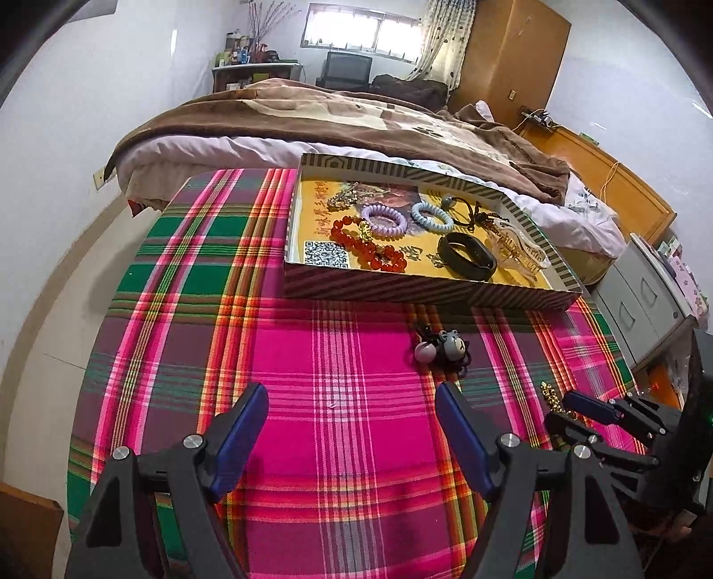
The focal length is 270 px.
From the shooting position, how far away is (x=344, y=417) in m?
0.154

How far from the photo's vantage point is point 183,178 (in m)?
0.520

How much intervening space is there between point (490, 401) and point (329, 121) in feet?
2.966

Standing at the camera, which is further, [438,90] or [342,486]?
[438,90]

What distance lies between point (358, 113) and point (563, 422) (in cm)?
114.9

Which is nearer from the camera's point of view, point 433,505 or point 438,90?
point 433,505

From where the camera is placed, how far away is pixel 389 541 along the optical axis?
0.357 feet

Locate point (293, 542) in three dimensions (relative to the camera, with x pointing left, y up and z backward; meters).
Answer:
(0.031, -0.119, -0.101)

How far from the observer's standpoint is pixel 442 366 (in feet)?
0.616

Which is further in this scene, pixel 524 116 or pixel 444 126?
pixel 524 116

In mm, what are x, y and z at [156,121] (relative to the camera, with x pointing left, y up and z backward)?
(534, 516, -456)

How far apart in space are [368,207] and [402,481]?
0.261 m

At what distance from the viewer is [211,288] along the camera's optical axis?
19.5 cm

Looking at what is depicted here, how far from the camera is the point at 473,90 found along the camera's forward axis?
1.573m

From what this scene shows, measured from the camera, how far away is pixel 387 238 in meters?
0.269

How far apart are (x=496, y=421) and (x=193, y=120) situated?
0.868 m

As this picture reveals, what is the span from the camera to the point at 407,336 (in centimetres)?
20.1

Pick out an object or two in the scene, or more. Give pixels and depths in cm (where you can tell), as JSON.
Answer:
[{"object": "blue coil", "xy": [431, 216], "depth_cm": 31.8}, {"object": "bear hair tie", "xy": [441, 350]}, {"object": "black band", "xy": [468, 256]}, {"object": "red bead bracelet", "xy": [370, 247]}, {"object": "brown blanket", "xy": [357, 116], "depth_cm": 86.1}, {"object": "grey drawer cabinet", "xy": [646, 303]}]
